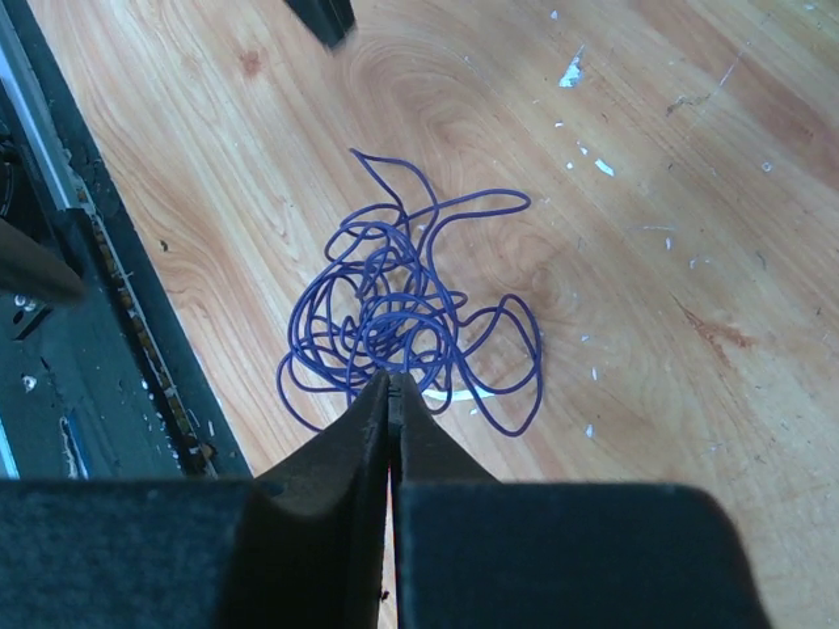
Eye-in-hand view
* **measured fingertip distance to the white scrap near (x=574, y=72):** 6.1 inches
